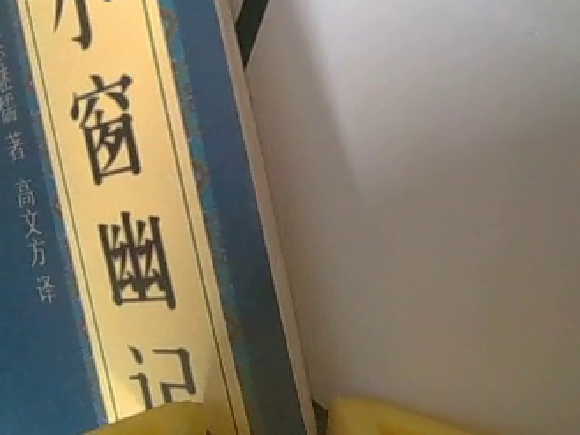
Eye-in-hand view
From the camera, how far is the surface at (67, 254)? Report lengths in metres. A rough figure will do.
About 0.10 metres.
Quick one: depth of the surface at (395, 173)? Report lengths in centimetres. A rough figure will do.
8 centimetres or so.
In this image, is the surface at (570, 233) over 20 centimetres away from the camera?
No.
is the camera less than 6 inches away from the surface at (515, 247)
Yes.
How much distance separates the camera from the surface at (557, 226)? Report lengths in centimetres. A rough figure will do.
It's 7 centimetres away.
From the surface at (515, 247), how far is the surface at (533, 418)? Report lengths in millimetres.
Close to 19 millimetres.
